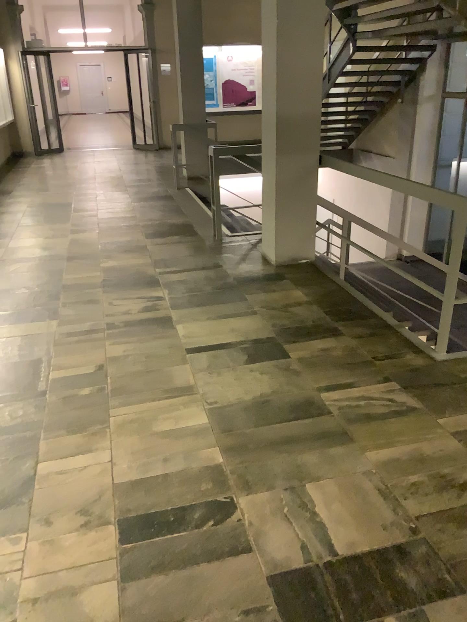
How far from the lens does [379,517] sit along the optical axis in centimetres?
186

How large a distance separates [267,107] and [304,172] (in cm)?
60

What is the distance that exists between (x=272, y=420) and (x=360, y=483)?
53cm

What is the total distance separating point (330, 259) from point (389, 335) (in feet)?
4.04

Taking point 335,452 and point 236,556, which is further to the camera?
point 335,452

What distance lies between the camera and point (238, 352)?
3043mm

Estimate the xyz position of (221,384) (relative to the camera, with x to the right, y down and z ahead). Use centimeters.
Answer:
(-6, 42, 273)

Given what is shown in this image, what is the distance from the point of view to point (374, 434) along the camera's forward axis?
90.4 inches

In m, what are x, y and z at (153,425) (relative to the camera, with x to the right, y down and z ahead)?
(-0.37, 0.56, 2.41)

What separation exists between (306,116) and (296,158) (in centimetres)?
32

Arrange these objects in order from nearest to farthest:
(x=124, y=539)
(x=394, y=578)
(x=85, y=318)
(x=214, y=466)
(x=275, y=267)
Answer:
1. (x=394, y=578)
2. (x=124, y=539)
3. (x=214, y=466)
4. (x=85, y=318)
5. (x=275, y=267)

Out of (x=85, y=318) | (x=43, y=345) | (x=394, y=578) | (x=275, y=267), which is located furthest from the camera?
(x=275, y=267)

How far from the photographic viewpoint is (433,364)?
2.85 meters

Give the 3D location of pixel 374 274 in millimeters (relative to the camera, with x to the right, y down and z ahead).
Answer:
(1018, -212, 3711)

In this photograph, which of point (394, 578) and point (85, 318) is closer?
point (394, 578)

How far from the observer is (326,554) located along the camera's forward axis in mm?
1721

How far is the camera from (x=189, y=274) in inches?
169

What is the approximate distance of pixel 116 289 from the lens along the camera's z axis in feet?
13.1

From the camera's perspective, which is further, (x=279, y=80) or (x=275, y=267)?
(x=275, y=267)

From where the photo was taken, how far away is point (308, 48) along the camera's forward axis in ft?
12.8

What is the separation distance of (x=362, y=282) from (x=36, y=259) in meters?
2.88

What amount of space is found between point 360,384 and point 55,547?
63.8 inches

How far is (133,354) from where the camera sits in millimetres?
3045
